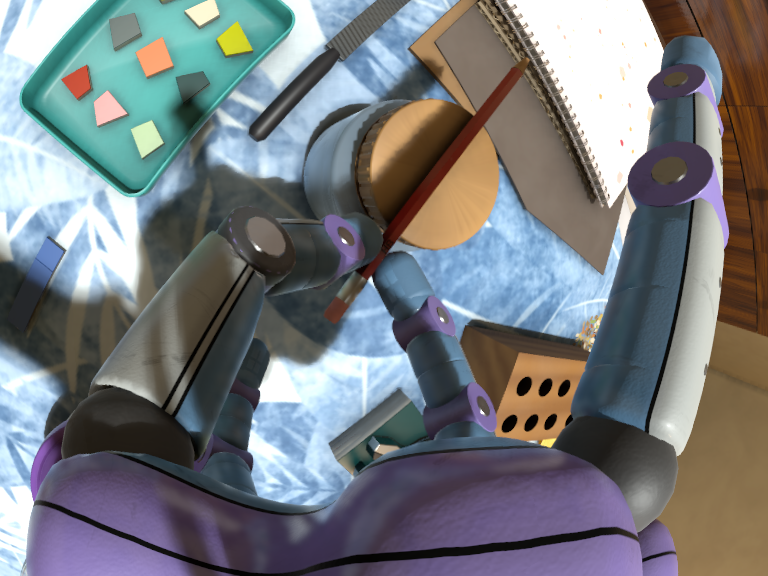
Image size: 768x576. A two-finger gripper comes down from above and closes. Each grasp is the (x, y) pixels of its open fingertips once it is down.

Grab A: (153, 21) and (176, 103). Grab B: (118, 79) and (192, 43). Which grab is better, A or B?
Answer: B

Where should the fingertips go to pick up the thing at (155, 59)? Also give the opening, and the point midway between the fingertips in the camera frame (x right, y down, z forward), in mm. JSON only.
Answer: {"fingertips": [[126, 79], [187, 51]], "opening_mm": 42, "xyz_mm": [-141, -138, 191]}

